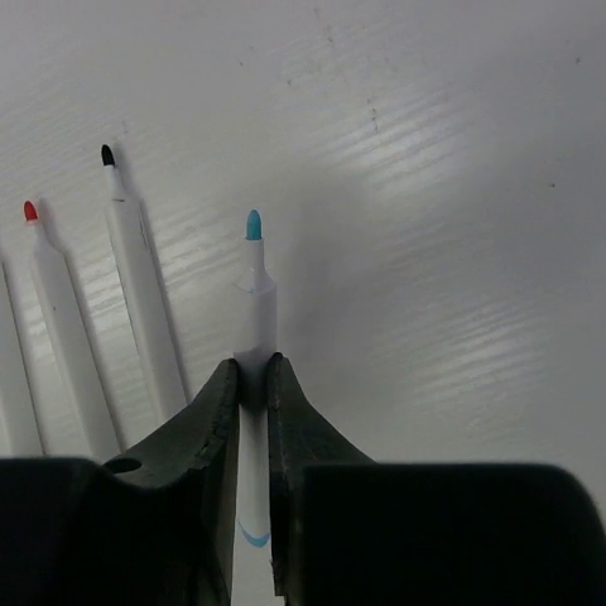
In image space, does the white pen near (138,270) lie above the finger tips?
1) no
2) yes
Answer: 2) yes
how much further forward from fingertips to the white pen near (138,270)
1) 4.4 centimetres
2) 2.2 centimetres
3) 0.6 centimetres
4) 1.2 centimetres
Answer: 1) 4.4 centimetres
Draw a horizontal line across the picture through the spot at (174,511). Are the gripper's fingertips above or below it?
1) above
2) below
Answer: 1) above
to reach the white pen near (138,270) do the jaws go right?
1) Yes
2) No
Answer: 2) No
